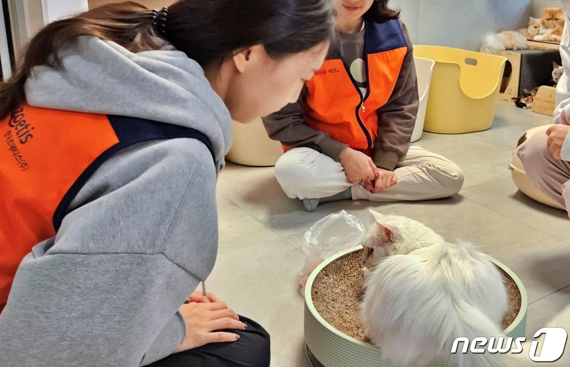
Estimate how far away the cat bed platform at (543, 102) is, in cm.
296.9
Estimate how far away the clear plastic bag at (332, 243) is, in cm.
145.7
